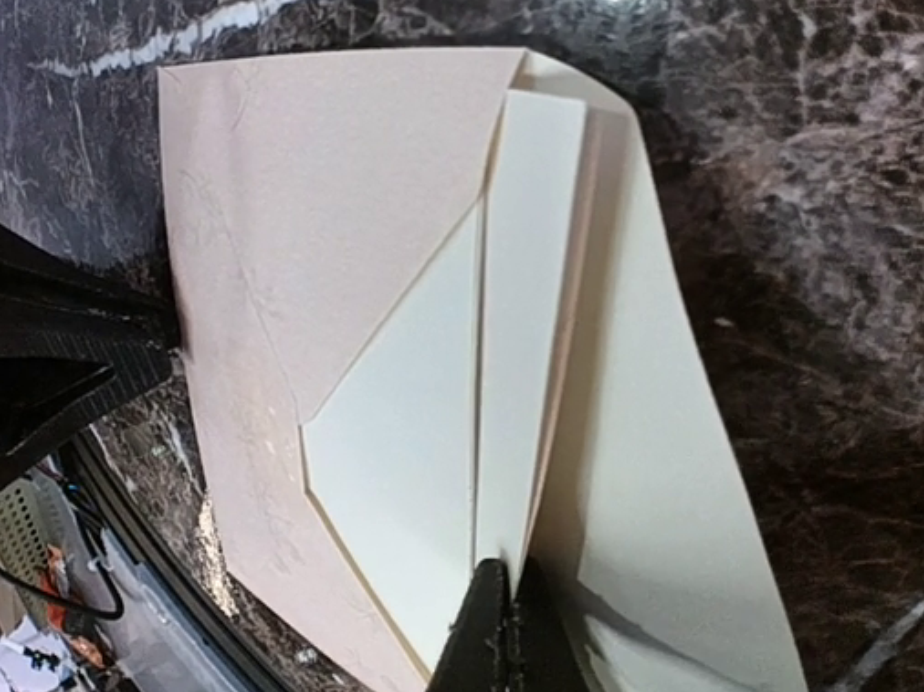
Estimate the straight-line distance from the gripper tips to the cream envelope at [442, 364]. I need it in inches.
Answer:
About 1.5 inches.
